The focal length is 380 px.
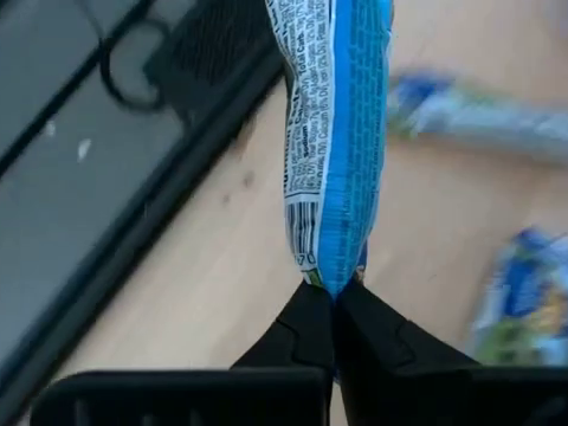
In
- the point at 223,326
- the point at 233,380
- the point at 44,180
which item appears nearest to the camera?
the point at 233,380

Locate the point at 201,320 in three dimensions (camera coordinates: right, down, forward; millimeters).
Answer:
(-43, 56, 201)

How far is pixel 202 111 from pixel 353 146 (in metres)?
0.15

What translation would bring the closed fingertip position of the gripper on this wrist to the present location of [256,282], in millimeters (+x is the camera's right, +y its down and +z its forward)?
(-26, 16, 92)

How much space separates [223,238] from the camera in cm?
21.2

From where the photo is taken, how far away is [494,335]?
160 millimetres

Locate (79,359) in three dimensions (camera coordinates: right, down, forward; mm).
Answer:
(-111, 79, 206)

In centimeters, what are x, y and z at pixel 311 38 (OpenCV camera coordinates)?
(0.7, -4.2, 9.3)

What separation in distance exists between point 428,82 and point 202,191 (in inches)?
5.33

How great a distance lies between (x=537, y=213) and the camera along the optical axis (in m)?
0.19

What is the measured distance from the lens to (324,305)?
8.3 centimetres

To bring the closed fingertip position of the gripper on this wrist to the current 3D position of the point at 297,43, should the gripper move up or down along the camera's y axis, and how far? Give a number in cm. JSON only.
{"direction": "up", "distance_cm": 6.3}

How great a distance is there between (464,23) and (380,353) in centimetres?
23.3

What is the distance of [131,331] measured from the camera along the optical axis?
8.10 inches

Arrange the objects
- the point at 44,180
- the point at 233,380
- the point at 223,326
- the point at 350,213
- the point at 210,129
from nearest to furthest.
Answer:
the point at 233,380, the point at 350,213, the point at 223,326, the point at 210,129, the point at 44,180

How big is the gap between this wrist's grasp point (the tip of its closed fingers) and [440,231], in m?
0.11

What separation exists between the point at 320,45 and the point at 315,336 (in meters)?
0.07

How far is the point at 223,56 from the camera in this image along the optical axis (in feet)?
0.78

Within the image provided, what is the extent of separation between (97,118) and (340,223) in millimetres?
776

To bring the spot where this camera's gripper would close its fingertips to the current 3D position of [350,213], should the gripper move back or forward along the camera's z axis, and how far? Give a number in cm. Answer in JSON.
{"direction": "back", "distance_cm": 1.8}

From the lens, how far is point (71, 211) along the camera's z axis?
0.70 m

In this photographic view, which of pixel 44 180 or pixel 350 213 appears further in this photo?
pixel 44 180

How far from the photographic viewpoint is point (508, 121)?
0.18 metres

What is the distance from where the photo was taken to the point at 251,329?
19.5 centimetres

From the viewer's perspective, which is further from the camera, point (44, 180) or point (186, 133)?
point (44, 180)
